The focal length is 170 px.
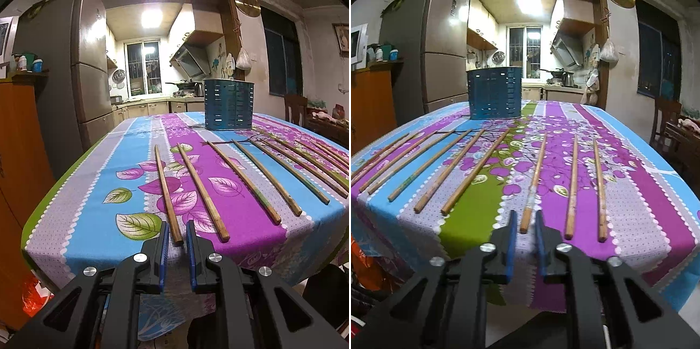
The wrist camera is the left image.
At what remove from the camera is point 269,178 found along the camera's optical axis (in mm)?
192

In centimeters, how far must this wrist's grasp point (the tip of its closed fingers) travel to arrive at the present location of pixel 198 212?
3.1

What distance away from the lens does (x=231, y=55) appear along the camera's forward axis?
1.387 metres

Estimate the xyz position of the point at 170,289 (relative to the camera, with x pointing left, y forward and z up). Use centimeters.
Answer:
(0.4, 11.5, -9.7)

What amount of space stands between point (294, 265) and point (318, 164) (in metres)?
0.195

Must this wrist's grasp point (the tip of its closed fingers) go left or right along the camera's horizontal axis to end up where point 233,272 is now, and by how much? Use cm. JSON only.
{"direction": "right", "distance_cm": 2.4}

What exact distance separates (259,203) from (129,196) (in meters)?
0.142

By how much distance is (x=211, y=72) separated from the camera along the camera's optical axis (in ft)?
6.796

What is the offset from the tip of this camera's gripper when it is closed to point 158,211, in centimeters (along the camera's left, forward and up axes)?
(1.7, 2.8, 0.6)

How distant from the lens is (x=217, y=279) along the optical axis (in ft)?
0.199

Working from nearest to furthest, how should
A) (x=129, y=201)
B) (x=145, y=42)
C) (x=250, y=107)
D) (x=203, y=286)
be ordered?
1. (x=203, y=286)
2. (x=129, y=201)
3. (x=250, y=107)
4. (x=145, y=42)

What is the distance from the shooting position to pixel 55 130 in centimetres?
75.0

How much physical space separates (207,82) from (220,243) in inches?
15.53

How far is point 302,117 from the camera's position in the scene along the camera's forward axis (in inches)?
63.66

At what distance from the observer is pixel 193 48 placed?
194.3 centimetres

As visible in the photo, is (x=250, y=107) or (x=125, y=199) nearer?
(x=125, y=199)

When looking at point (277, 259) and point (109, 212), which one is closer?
point (277, 259)

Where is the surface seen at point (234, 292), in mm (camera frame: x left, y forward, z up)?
(-23, 47, -44)

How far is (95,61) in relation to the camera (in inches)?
32.20

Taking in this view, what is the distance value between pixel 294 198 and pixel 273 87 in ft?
6.791

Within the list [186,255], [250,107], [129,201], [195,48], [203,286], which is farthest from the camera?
[195,48]

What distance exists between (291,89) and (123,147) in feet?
8.041

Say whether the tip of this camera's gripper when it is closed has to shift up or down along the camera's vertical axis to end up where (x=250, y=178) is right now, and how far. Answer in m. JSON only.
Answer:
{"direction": "up", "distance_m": 0.037}

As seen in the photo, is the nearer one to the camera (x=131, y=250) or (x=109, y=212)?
(x=131, y=250)

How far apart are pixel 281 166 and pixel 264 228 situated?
0.147 m

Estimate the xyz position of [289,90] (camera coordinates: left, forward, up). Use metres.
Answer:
(-1.561, 1.635, 1.174)

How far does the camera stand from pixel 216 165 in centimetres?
23.8
